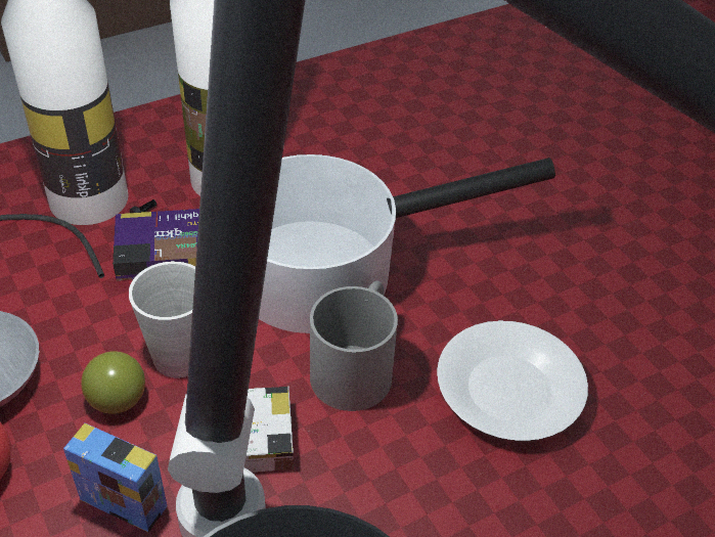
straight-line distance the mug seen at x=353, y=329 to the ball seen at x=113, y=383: 0.232 meters
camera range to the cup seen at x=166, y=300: 0.912 meters
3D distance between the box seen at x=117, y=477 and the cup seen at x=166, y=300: 0.208 meters
